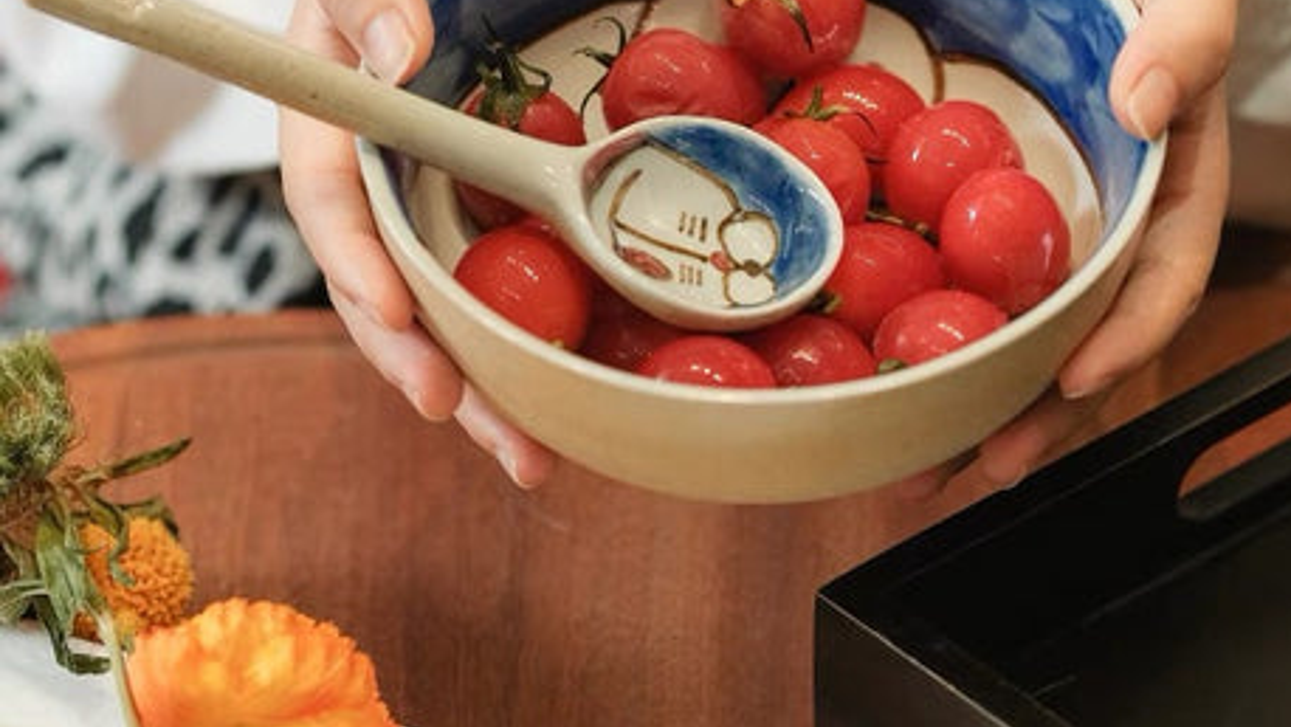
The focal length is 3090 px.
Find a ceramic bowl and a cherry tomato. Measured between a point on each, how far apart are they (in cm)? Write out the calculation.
Ceramic bowl: pixel (920, 21), depth ≈ 63.2 cm
Cherry tomato: pixel (514, 111), depth ≈ 59.5 cm
Offset in the image plane ≈ 8.3 cm
Depth offset = 63.2 - 59.5 = 3.7 cm
Straight-line distance = sqrt(offset in the image plane^2 + depth offset^2) = sqrt(8.3^2 + 3.7^2) = 9.1 cm
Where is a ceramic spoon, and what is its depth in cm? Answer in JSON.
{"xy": [596, 195], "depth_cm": 58.1}
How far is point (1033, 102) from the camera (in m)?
0.62
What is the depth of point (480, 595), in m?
0.61
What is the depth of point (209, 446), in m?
0.64
